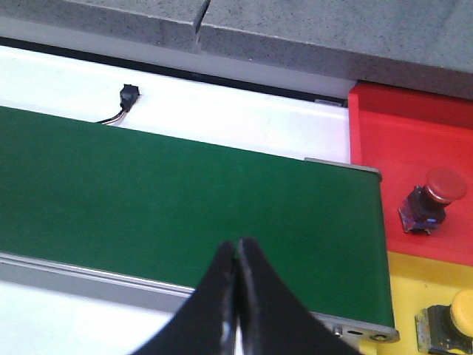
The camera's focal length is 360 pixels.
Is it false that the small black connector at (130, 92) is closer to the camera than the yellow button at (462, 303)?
yes
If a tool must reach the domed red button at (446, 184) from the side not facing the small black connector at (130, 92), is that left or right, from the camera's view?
right
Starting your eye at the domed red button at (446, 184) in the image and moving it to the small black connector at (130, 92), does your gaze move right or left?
left
